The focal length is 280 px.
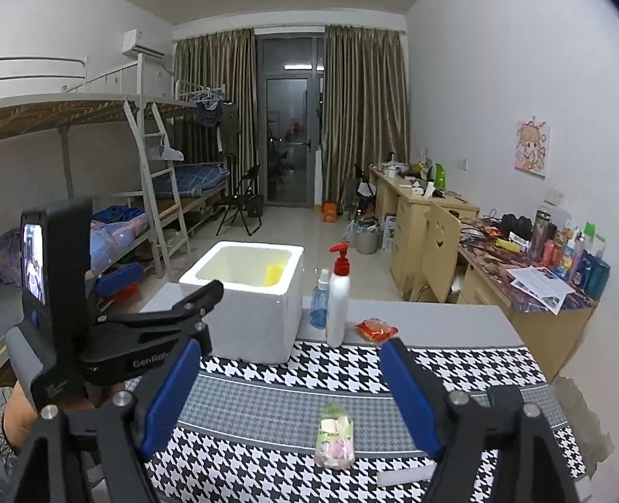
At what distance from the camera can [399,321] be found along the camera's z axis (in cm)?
60.1

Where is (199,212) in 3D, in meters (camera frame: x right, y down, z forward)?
(-1.336, -0.487, 3.229)

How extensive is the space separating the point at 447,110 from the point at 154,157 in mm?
2643

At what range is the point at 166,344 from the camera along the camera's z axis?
0.463 ft

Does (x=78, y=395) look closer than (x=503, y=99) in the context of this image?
Yes

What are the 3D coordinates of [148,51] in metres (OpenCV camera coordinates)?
(-1.955, -2.590, 2.449)

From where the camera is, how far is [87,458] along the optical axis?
112mm

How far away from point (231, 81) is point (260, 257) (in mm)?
3784

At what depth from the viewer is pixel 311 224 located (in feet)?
11.525

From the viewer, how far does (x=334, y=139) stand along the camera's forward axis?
3.608 m

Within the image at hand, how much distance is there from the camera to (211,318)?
1.423ft

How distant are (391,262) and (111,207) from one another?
2.379m

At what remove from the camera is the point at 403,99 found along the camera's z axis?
332.1cm

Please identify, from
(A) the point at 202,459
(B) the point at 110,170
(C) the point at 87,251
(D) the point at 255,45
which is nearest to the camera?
(C) the point at 87,251

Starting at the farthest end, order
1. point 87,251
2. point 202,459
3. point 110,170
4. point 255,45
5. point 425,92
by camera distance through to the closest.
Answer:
point 255,45, point 425,92, point 110,170, point 202,459, point 87,251

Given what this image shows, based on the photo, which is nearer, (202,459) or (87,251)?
(87,251)

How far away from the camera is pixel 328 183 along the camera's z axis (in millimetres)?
3833

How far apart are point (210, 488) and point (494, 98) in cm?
229.3

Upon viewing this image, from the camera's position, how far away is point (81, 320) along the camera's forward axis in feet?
0.355

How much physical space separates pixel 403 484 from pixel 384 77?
13.469 ft

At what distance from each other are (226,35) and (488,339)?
174.38 inches

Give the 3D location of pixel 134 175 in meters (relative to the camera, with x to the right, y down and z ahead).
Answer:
(-2.114, -0.966, 2.873)
